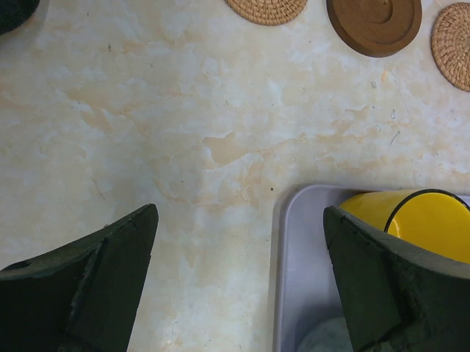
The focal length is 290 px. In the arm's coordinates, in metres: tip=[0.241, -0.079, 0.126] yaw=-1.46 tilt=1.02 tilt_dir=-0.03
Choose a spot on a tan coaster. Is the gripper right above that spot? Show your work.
Tan coaster: pixel (451, 31)
Spot straight below the gripper: (215, 214)
Error right in the image: about 0.268 m
Error up in the image: about 0.208 m
Image right, in the arm's axes = (cos(yaw), sin(yaw)) = (cos(-1.46), sin(-1.46)) = (0.111, -0.994)
Image up, in the arm's axes = (-sin(yaw), cos(yaw)) = (0.994, 0.111)
Move = error right * image right + error up * image up = 0.268 * (0.111, -0.994) + 0.208 * (0.994, 0.111) = (0.236, -0.243) m
Goal = tip + move = (0.241, -0.079) + (0.236, -0.243) = (0.477, -0.322) m
Length of the move = sqrt(0.236^2 + (-0.243)^2) = 0.339 m
Lined up (within 0.02 m)? 0.339 >= 0.02, so no
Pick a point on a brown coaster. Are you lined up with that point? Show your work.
Brown coaster: pixel (377, 27)
Spot straight below the gripper: (215, 214)
Error right in the image: about 0.169 m
Error up in the image: about 0.197 m
Image right, in the arm's axes = (cos(yaw), sin(yaw)) = (cos(-1.46), sin(-1.46)) = (0.111, -0.994)
Image up, in the arm's axes = (-sin(yaw), cos(yaw)) = (0.994, 0.111)
Move = error right * image right + error up * image up = 0.169 * (0.111, -0.994) + 0.197 * (0.994, 0.111) = (0.215, -0.146) m
Goal = tip + move = (0.241, -0.079) + (0.215, -0.146) = (0.456, -0.225) m
Length of the move = sqrt(0.215^2 + (-0.146)^2) = 0.260 m
Lined up (within 0.02 m)? 0.260 >= 0.02, so no
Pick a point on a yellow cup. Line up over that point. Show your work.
Yellow cup: pixel (428, 218)
Spot straight below the gripper: (215, 214)
Error right in the image: about 0.177 m
Error up in the image: about -0.005 m
Image right, in the arm's axes = (cos(yaw), sin(yaw)) = (cos(-1.46), sin(-1.46)) = (0.111, -0.994)
Image up, in the arm's axes = (-sin(yaw), cos(yaw)) = (0.994, 0.111)
Move = error right * image right + error up * image up = 0.177 * (0.111, -0.994) + (-0.005) * (0.994, 0.111) = (0.015, -0.176) m
Goal = tip + move = (0.241, -0.079) + (0.015, -0.176) = (0.256, -0.255) m
Length of the move = sqrt(0.015^2 + (-0.176)^2) = 0.177 m
Lined up already (within 0.02 m)? 0.177 >= 0.02, so no
